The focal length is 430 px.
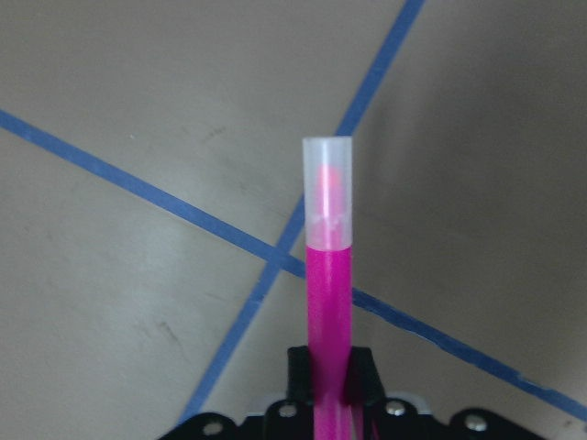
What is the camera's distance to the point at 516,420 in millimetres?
284

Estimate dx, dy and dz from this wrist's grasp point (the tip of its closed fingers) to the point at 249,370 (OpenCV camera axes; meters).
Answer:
(-0.043, 0.041, 0.120)

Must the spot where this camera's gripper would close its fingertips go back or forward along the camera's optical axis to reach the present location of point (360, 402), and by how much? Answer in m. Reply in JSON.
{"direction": "back", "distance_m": 0.040}

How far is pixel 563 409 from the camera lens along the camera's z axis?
0.926 ft

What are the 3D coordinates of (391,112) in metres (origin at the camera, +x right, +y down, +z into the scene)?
(0.057, -0.065, 0.254)

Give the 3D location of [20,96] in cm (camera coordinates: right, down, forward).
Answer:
(-16.6, -7.5, 25.5)

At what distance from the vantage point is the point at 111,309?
0.27 meters

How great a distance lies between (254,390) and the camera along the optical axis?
28.2 cm

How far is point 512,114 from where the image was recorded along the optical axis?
253 mm

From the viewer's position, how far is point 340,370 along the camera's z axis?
146 millimetres

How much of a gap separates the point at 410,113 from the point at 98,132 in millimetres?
188

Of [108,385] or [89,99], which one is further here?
[108,385]

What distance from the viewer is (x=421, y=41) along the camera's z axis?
9.74 inches

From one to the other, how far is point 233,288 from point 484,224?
0.533 ft

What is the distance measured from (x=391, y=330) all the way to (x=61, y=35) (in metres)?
0.27

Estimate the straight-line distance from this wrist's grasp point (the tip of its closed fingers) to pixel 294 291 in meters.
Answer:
0.11

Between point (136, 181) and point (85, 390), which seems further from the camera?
point (85, 390)

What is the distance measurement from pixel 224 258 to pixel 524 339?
20.0cm

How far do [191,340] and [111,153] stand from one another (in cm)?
12.8

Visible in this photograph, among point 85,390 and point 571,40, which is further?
point 85,390

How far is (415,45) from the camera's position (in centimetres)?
24.8

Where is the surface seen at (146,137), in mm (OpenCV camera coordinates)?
(-91, -51, 258)

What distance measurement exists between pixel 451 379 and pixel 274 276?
0.443 ft

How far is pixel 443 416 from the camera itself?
0.344 ft

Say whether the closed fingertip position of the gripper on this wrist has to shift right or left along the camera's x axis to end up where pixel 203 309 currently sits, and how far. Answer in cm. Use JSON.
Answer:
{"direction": "left", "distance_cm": 7.2}
